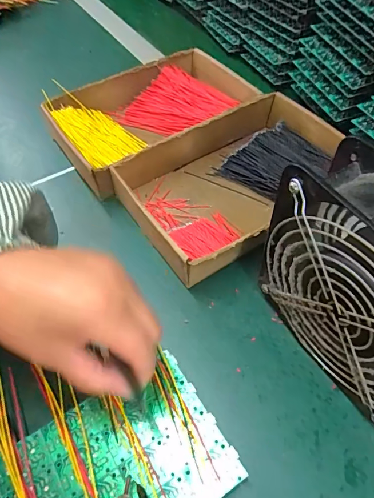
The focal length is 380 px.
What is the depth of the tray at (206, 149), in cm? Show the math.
Edges: (88, 84), (250, 250)
Physical size ~ 26.6 cm
Size in pixels = sqrt((250 - 88)**2 + (250 - 84)**2) = 232 px
Depth = focal length * physical size / size in pixels = 380 * 26.6 / 232 = 43.6 cm
